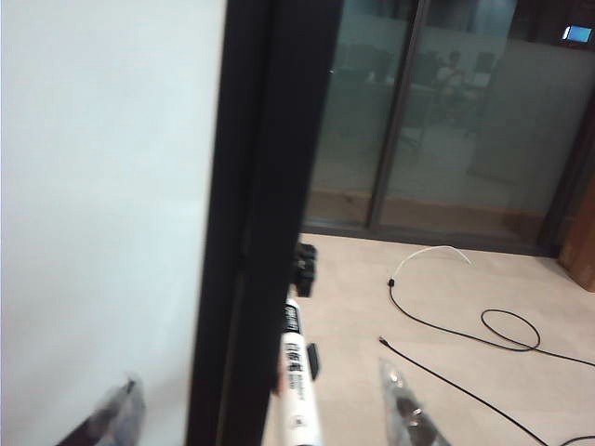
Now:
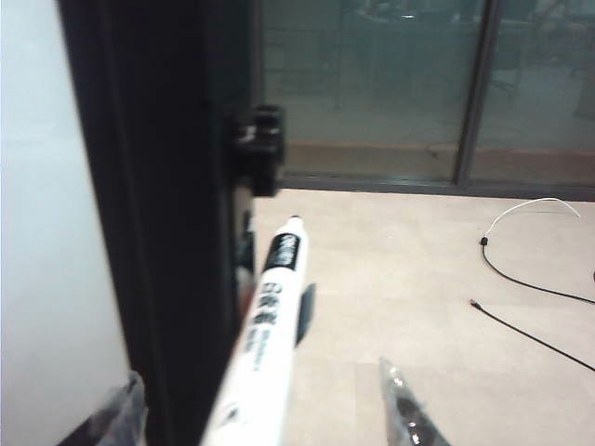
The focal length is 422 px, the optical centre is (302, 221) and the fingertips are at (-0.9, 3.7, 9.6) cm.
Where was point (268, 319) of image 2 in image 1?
[297, 368]
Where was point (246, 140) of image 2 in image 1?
[299, 266]
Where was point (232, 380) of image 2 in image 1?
[290, 404]
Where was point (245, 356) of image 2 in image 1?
[293, 390]
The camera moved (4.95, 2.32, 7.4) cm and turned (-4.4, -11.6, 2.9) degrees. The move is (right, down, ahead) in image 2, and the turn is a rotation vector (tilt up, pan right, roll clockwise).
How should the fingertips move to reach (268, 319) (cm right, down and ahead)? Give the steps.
In image 1: (297, 368)
Lens distortion: small
Corrected for the turn = (297, 368) rotated by (4.4, 11.6, -2.9) degrees = (389, 333)
Disparity in x = 389 − 268 = 121 px
Pixels from centre = 389 − 302 = 87 px
Depth = (focal length × move right − pixels from centre × move ahead) ÷ disparity = (422 × 4.95 − 87 × 7.4) ÷ 121 = (2088.9 − 643.8) ÷ 121 = 1445.1 ÷ 121 = 11.9 cm
Right of the camera = (x − centre x) × depth ÷ focal length = (268 − 302) × 11.9 ÷ 422 = -1.0 cm
Down from the camera = (y − centre y) × depth ÷ focal length = (319 − 221) × 11.9 ÷ 422 = 2.8 cm
From the fingertips = (right, down, depth) − fingertips = (-1.0, 2.8, 11.9) − (-0.9, 3.7, 9.6) = (-0.1, -0.9, 2.3) cm
Would closing now pinch that exact spot? no
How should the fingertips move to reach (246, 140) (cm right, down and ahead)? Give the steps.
In image 1: (299, 266)
Lens distortion: small
Corrected for the turn = (299, 266) rotated by (4.4, 11.6, -2.9) degrees = (387, 232)
Disparity in x = 387 − 246 = 141 px
Pixels from centre = 387 − 302 = 85 px
Depth = (focal length × move right − pixels from centre × move ahead) ÷ disparity = (422 × 4.95 − 85 × 7.4) ÷ 141 = (2088.9 − 629) ÷ 141 = 1459.9 ÷ 141 = 10.4 cm
Right of the camera = (x − centre x) × depth ÷ focal length = (246 − 302) × 10.4 ÷ 422 = -1.4 cm
Down from the camera = (y − centre y) × depth ÷ focal length = (140 − 221) × 10.4 ÷ 422 = -2.0 cm
From the fingertips = (right, down, depth) − fingertips = (-1.4, -2.0, 10.4) − (-0.9, 3.7, 9.6) = (-0.5, -5.7, 0.8) cm
Would closing now pinch that exact spot? no
